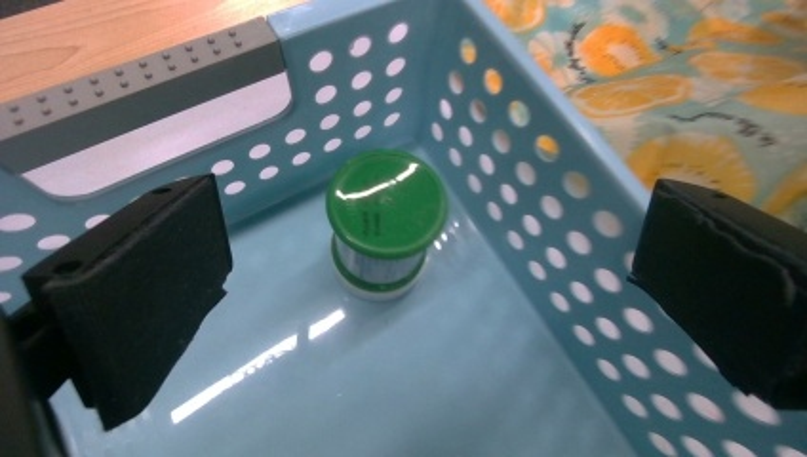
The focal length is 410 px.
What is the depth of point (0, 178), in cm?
11.3
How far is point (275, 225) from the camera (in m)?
0.18
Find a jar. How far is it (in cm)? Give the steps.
Pixel: (383, 221)
Endpoints: (330, 187), (428, 245)
Size in pixels = sqrt((428 - 330)**2 + (245 - 187)**2) = 114 px
Physical size ~ 3.7 cm
Depth = focal length * physical size / size in pixels = 410 * 3.7 / 114 = 13.3 cm
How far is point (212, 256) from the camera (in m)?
0.08
